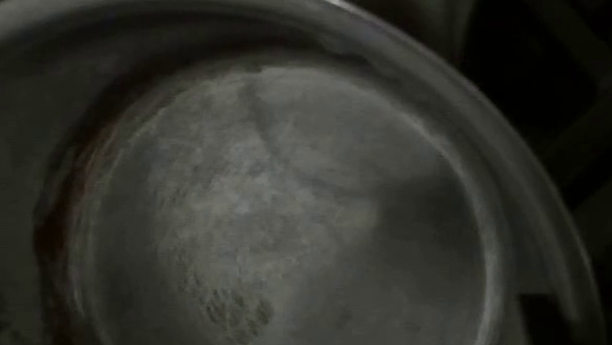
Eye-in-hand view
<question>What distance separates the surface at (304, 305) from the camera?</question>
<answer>about 8.7 inches</answer>
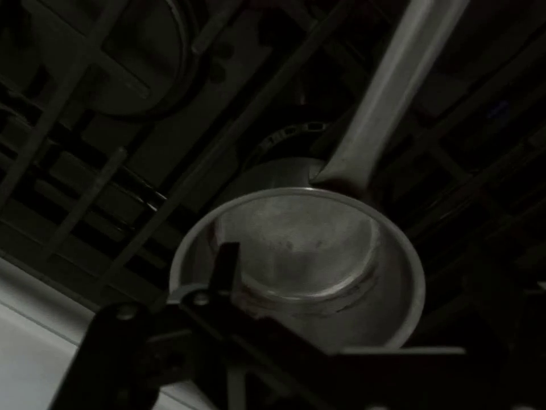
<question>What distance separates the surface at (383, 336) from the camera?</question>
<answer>about 10.9 inches</answer>
